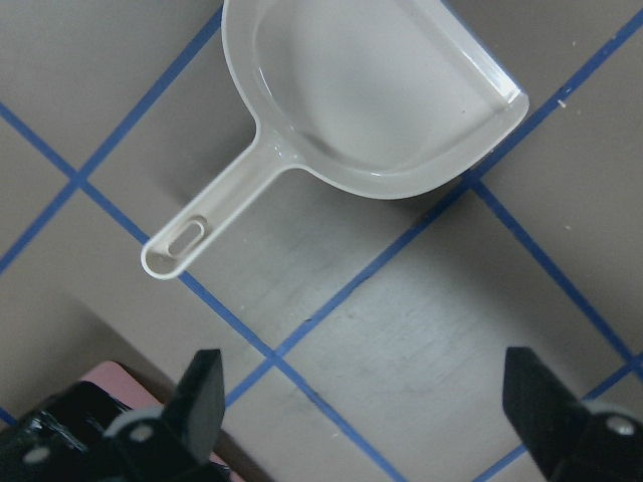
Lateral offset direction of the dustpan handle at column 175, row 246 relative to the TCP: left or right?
left
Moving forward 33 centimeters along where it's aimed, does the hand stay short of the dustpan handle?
no
